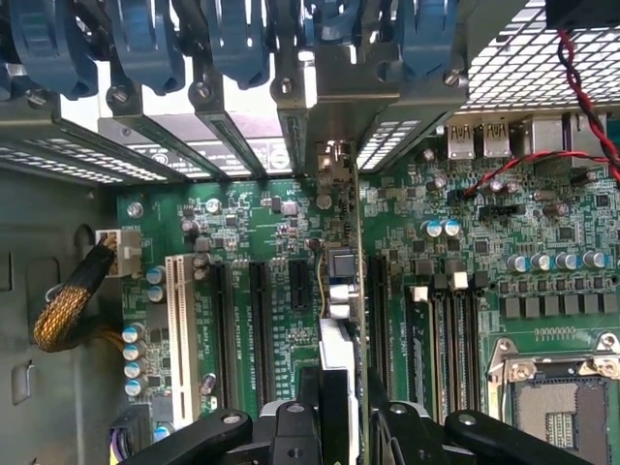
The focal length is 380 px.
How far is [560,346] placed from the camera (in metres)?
0.203

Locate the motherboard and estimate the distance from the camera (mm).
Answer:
(253, 223), 204 mm

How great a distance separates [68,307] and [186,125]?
3.22 inches

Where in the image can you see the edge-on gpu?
[338, 292]

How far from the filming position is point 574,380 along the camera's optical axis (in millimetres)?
202

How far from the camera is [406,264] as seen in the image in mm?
204

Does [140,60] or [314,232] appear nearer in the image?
[140,60]

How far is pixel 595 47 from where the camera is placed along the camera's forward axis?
4.48 inches

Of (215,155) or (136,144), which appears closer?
(136,144)

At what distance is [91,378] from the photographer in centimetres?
18.3

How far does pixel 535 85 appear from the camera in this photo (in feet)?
0.468

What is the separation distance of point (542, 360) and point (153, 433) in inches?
8.29

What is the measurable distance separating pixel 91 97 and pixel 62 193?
96 mm

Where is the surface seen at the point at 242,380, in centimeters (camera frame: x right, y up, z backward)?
(-3.6, -7.7, -20.3)

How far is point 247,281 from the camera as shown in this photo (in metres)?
0.204

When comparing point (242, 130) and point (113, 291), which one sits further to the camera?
point (113, 291)

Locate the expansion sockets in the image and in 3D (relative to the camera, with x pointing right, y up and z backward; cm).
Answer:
(259, 321), at (-2.7, -4.5, -20.3)

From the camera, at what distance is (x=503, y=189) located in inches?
7.70

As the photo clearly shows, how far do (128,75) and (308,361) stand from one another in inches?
6.43

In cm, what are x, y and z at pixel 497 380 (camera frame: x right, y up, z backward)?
(10.1, -7.7, -20.2)
